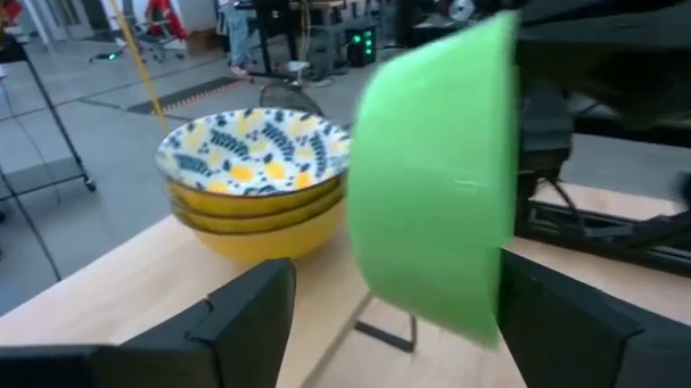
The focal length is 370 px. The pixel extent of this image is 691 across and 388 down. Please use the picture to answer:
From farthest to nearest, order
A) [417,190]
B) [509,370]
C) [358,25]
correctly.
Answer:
[358,25] > [509,370] > [417,190]

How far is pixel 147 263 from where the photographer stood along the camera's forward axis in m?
0.266

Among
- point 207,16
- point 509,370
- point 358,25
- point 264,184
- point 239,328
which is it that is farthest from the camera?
point 207,16

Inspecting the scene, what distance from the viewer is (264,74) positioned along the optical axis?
14.139 feet

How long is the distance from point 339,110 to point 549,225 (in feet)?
9.727

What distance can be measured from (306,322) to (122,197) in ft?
8.061

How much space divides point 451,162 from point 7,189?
2982mm

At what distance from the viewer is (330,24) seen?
429.3cm

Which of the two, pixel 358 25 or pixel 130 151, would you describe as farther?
pixel 358 25

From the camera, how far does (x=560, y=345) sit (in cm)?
7.1

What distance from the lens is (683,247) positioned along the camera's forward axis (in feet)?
1.369

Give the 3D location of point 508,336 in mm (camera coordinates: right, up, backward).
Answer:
(41, -36, -91)

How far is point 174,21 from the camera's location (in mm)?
5535

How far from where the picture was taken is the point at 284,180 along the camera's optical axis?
28.0cm

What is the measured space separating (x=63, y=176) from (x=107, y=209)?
0.455 m

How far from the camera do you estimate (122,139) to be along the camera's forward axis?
121.91 inches

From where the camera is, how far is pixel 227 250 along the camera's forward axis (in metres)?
0.215

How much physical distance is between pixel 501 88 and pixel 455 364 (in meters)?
0.315

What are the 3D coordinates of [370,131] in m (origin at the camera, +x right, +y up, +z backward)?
(0.007, 0.017, -0.103)

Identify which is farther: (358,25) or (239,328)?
(358,25)

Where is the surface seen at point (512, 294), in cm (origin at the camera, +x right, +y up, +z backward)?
(4.1, -2.4, -8.9)

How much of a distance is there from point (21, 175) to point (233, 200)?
9.697 feet

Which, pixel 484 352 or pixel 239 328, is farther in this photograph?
pixel 484 352
